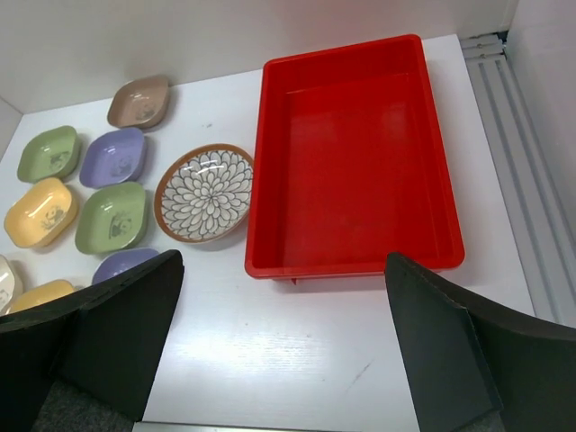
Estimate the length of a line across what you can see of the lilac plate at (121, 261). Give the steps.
Actual size ≈ 10.2 cm
Edges: (93, 274), (148, 248)
Size in the image = √((148 - 93)² + (274 - 248)²) = 61 px
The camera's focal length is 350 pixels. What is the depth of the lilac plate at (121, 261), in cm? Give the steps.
Depth = focal length · actual size / size in the image = 350 · 10.2 / 61 = 58.5 cm
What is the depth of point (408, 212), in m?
0.553
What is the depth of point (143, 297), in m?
0.112
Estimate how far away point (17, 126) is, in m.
0.922
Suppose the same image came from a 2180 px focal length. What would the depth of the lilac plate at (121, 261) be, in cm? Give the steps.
Depth = focal length · actual size / size in the image = 2180 · 10.2 / 61 = 364.5 cm
